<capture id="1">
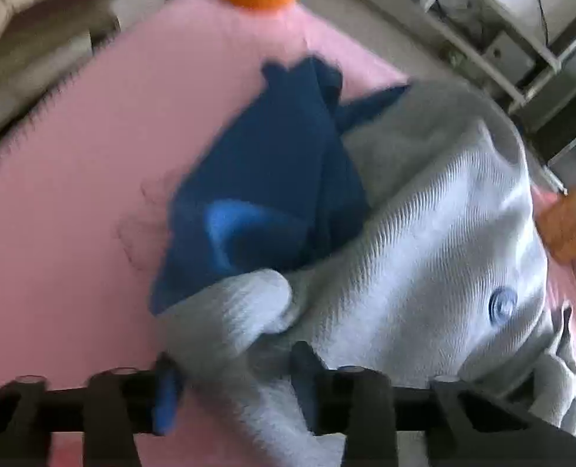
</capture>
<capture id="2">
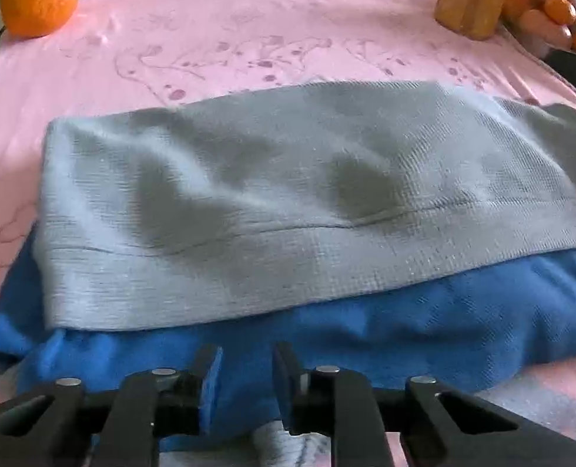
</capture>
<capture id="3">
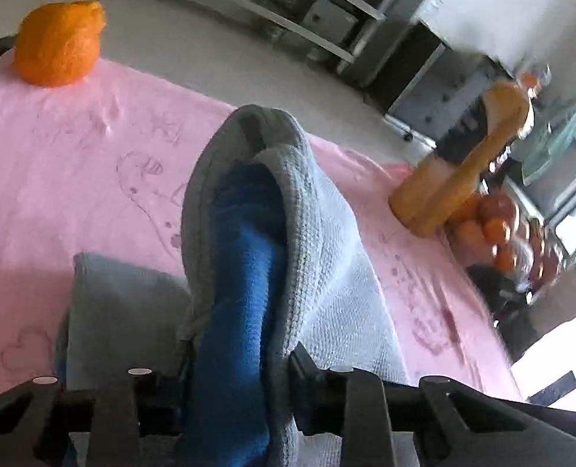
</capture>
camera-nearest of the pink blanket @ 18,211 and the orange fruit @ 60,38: the pink blanket
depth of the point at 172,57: 154cm
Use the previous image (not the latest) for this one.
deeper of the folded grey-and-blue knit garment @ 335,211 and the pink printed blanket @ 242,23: the pink printed blanket
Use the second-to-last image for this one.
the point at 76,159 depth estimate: 22cm
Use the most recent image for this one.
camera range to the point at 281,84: 191cm
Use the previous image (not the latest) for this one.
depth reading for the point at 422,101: 28cm
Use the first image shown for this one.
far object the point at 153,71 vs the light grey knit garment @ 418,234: the point at 153,71
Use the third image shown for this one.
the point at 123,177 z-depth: 37cm
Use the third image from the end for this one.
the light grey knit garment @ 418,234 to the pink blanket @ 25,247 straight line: 19cm
